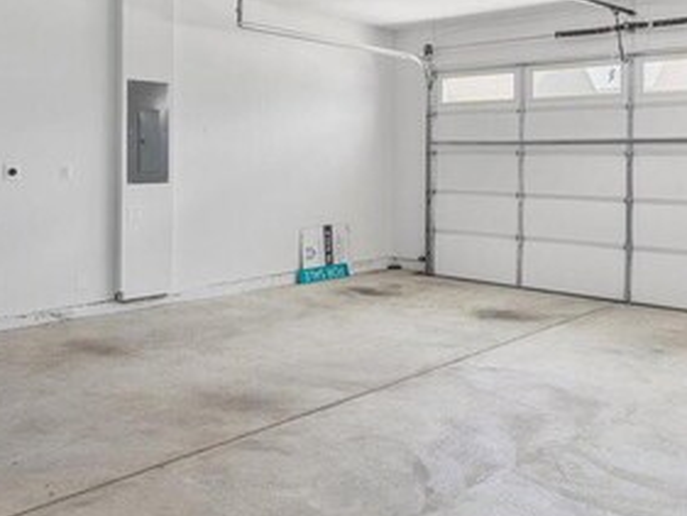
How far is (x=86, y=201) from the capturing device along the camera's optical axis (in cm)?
643

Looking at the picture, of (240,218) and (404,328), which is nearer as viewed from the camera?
(404,328)

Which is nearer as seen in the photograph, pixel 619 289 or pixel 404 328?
pixel 404 328

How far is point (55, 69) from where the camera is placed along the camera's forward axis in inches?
240

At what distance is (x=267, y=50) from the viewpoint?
7575 mm

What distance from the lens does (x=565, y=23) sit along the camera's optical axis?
23.5ft

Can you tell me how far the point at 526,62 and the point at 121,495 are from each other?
6.07m

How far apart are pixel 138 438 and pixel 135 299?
321 centimetres

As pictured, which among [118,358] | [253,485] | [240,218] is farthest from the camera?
[240,218]

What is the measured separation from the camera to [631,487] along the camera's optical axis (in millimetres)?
3069

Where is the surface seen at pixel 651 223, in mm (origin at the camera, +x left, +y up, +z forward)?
(-2946, 331, 6744)

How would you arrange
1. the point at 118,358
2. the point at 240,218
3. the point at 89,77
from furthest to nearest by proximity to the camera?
the point at 240,218 → the point at 89,77 → the point at 118,358

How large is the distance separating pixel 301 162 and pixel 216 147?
1.11m

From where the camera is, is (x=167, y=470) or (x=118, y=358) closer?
(x=167, y=470)

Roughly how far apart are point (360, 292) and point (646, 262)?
2840 millimetres

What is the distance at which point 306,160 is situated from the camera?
8134 mm

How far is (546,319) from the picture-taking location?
20.7ft

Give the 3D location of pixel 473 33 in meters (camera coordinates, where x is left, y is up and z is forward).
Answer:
(-1.49, 2.58, 8.02)

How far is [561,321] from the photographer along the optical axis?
6205 mm

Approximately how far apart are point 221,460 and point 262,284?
175 inches

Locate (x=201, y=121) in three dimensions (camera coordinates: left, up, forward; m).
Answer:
(1.34, 1.35, 7.14)

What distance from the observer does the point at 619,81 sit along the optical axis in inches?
270

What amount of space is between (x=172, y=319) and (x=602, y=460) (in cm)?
403
